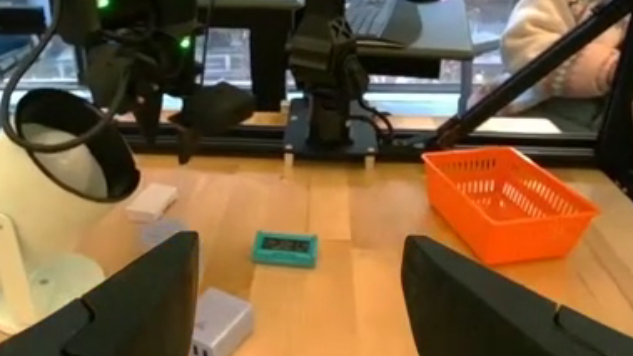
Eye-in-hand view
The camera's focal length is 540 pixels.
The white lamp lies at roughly 382 millimeters from the camera.
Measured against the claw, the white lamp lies left.
